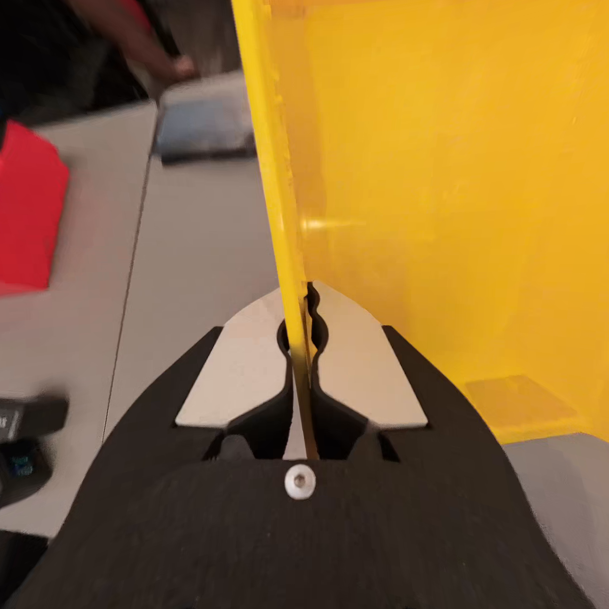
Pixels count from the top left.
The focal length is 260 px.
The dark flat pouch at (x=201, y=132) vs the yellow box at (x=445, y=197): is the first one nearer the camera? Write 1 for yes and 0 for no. 0
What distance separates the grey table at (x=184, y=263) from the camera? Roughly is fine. The grey table at (x=184, y=263) lies at roughly 38 cm from the camera.
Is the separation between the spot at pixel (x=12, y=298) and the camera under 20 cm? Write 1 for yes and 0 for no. 0
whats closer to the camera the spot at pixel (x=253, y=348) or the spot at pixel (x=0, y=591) Between the spot at pixel (x=253, y=348) and the spot at pixel (x=0, y=591), the lens is nearest to the spot at pixel (x=253, y=348).
